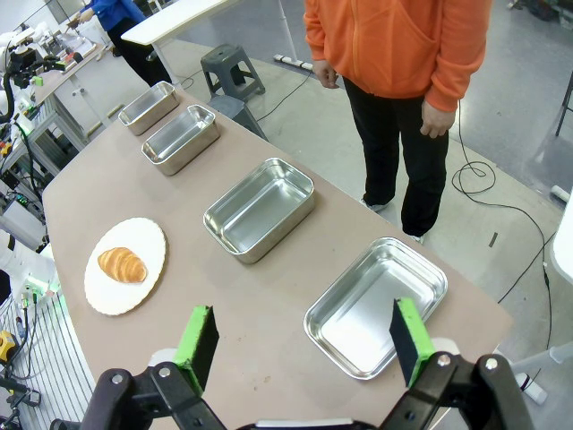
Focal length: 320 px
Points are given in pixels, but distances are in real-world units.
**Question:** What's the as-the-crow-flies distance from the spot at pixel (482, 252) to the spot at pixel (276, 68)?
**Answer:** 6.9 feet

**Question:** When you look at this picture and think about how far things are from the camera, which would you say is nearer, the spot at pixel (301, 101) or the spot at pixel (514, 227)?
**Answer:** the spot at pixel (514, 227)

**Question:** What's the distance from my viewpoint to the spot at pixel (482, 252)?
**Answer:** 4.1 feet

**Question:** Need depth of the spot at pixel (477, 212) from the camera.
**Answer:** 4.5 feet

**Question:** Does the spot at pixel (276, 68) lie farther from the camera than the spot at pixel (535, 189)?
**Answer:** yep

